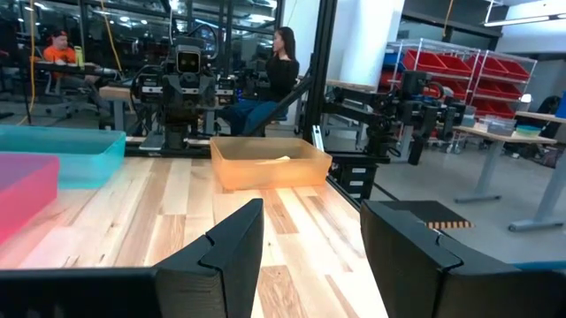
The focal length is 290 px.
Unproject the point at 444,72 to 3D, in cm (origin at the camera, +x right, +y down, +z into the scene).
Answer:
(253.7, -142.5, 455.1)

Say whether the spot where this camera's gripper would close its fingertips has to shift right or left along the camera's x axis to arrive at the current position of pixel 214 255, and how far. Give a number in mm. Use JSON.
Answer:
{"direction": "left", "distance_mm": 26}

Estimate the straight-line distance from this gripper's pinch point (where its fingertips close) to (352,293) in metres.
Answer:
0.29

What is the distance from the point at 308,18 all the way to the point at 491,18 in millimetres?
3720

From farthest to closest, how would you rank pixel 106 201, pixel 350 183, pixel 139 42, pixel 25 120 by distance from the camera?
pixel 139 42
pixel 25 120
pixel 350 183
pixel 106 201

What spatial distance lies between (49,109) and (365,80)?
460.9 centimetres

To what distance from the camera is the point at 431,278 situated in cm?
6.3

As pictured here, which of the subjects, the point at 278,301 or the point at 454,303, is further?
the point at 278,301

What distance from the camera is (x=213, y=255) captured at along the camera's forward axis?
0.209 feet

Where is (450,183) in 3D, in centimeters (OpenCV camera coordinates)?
(207.1, 27.2, 358.0)

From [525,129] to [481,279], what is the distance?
354.7 centimetres

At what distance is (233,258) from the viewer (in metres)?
0.07

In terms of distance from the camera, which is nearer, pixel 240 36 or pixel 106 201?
pixel 106 201

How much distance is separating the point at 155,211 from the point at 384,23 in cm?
455.7

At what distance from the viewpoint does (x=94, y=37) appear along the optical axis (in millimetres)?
3892

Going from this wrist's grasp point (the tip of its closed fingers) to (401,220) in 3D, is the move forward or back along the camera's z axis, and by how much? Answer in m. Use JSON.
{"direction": "back", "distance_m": 0.025}

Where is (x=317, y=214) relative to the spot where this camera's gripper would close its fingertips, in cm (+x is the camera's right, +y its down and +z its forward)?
(4.9, 7.8, 42.2)

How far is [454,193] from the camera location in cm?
328.7

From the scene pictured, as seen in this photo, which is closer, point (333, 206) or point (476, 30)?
point (333, 206)

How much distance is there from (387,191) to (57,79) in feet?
14.62

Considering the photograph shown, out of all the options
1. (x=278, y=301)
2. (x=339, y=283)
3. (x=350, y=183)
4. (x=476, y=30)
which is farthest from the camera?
(x=476, y=30)

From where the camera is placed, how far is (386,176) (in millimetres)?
3555

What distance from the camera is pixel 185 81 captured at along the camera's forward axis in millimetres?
564

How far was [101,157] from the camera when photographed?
0.52 metres

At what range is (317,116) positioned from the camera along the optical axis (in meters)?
0.80

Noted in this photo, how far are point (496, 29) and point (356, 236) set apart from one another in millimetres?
6560

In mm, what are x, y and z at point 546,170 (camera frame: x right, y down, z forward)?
(4414, 142, 4806)
